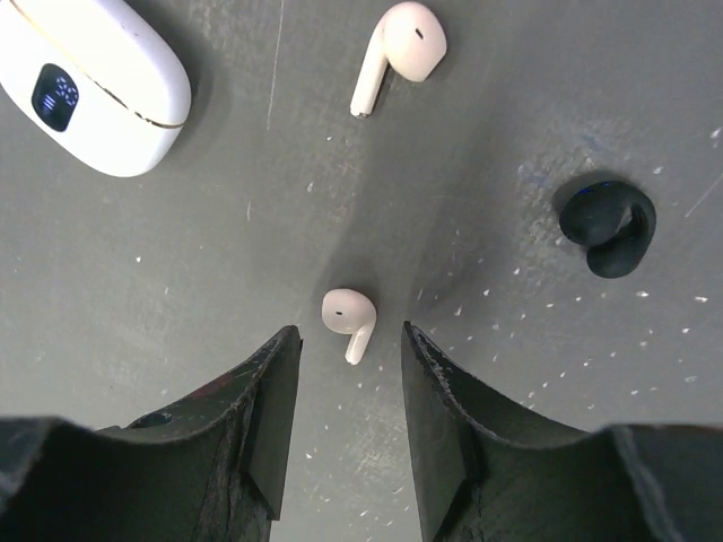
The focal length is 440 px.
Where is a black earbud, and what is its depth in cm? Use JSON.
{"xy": [608, 217], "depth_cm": 11.3}
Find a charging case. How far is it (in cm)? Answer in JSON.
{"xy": [86, 68], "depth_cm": 11.5}
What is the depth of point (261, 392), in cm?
9.0
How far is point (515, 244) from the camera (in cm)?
13.4
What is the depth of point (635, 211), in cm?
11.7
